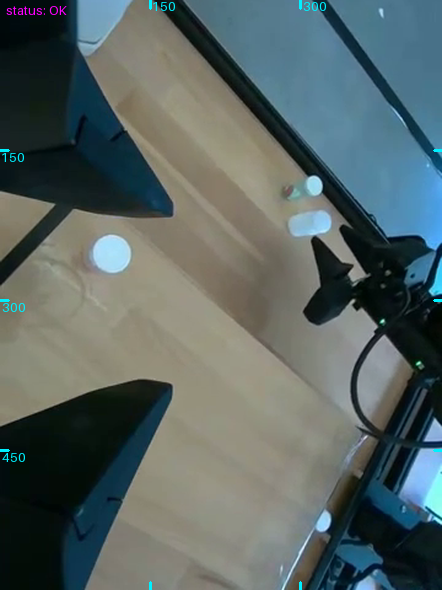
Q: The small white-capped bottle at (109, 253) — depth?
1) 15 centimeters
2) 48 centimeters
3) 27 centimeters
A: 3
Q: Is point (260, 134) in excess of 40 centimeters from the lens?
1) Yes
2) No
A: 1
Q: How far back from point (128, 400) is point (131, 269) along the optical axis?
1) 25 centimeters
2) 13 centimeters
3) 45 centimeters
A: 1
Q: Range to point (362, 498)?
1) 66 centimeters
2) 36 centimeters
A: 1
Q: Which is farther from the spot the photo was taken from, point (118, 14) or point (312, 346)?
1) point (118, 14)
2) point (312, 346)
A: 2
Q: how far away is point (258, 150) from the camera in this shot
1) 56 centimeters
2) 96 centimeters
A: 1
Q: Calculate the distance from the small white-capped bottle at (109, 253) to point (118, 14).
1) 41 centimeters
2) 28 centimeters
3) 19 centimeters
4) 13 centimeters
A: 2
